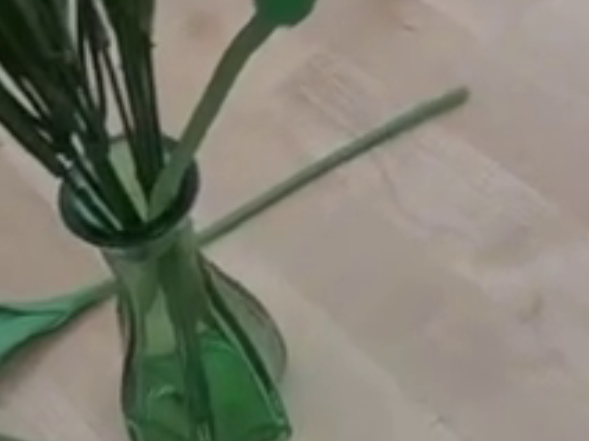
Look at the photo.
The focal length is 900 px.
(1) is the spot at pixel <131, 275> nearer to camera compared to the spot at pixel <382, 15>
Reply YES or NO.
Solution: YES
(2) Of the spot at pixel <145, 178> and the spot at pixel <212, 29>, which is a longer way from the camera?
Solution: Depth comparison of the spot at pixel <145, 178> and the spot at pixel <212, 29>: the farther is the spot at pixel <212, 29>.
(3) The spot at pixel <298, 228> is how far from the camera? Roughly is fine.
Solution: The spot at pixel <298, 228> appears at a camera distance of 37 centimeters.
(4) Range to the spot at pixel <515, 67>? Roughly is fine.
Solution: From where the picture was taken, the spot at pixel <515, 67> is about 41 centimeters away.
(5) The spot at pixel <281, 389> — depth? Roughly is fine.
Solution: The spot at pixel <281, 389> is at a depth of 32 centimeters.
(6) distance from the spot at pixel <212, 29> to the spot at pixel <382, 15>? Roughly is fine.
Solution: Measured point to point, the spot at pixel <212, 29> and the spot at pixel <382, 15> are 8 centimeters apart.
